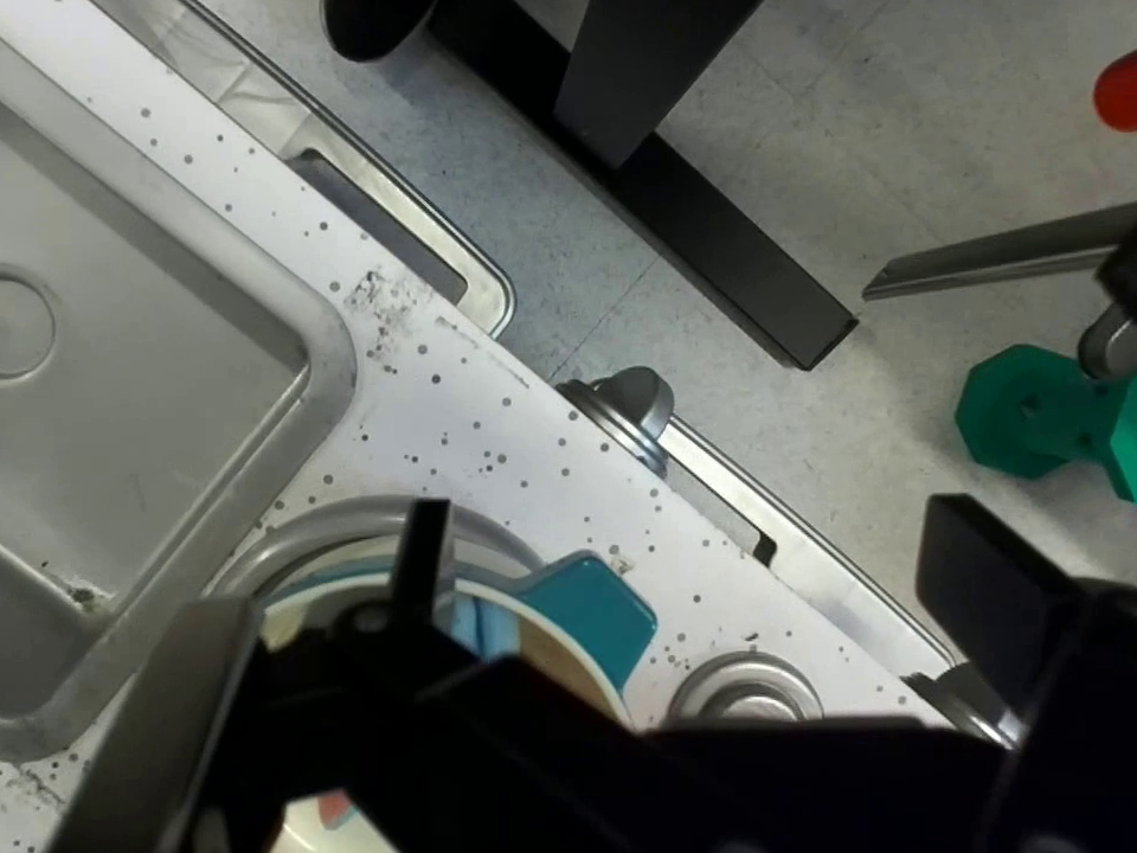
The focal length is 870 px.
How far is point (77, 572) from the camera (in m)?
0.35
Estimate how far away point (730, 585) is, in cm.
29.5
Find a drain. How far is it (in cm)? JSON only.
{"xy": [1, 327], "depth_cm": 33.8}
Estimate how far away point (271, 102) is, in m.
0.39
